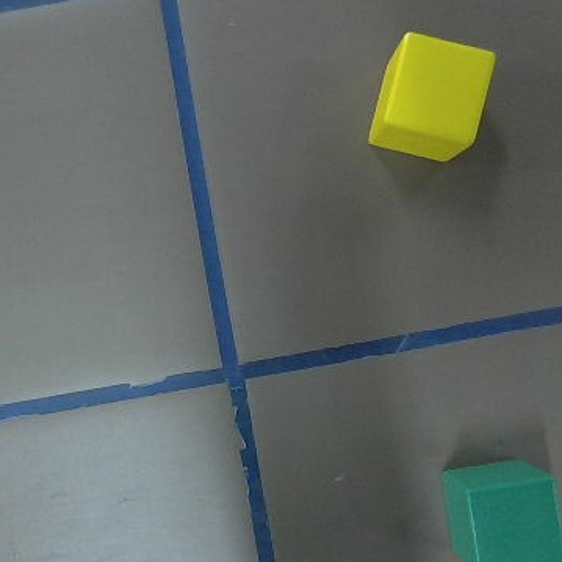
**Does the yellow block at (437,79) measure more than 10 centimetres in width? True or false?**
False

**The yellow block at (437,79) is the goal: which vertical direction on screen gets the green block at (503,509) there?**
Up

